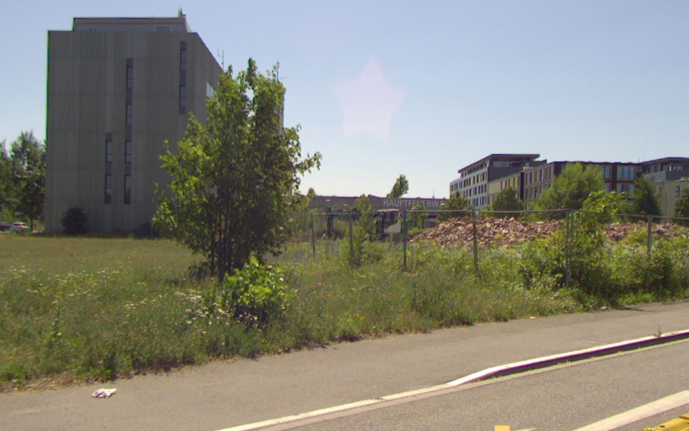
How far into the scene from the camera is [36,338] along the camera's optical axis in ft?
24.7

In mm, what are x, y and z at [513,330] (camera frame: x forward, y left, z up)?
(10483, -2554, -1679)

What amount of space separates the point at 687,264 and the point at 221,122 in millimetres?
12692

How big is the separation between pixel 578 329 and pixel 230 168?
1008 cm

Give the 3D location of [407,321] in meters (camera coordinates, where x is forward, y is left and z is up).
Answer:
(10.23, -0.92, -1.52)

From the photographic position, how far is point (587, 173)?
7097 cm

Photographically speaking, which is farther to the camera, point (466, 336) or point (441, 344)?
point (466, 336)

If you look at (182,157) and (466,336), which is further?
(182,157)

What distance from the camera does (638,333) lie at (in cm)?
1050

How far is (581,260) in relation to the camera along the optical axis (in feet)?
48.1

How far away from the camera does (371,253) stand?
2377 cm

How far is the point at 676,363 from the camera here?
27.6 feet

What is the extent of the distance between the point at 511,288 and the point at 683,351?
194 inches

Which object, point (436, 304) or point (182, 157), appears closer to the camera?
point (436, 304)

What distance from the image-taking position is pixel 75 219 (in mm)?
74895

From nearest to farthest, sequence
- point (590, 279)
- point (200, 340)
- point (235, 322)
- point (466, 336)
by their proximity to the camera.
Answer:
point (200, 340) < point (235, 322) < point (466, 336) < point (590, 279)

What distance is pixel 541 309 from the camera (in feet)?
41.5

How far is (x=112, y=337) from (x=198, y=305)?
1497 millimetres

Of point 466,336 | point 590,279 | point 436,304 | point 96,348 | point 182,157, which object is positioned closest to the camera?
point 96,348

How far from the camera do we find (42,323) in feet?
26.1

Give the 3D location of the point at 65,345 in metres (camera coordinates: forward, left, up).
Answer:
(7.22, 3.02, -1.34)

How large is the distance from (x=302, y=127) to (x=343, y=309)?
7.98 m

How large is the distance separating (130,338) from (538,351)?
16.3 ft
